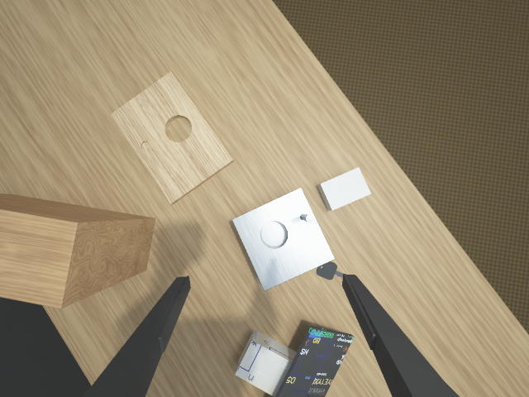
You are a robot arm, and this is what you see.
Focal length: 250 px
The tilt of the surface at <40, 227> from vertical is 90 degrees.
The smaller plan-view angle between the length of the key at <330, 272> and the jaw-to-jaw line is 23 degrees.
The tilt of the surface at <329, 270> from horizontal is 0 degrees.
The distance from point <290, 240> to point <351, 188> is 0.108m.
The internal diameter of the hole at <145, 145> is 0.013m.
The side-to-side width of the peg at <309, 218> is 0.007m.
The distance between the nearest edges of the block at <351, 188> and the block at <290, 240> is 0.028m.
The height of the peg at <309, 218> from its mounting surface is 0.065m.
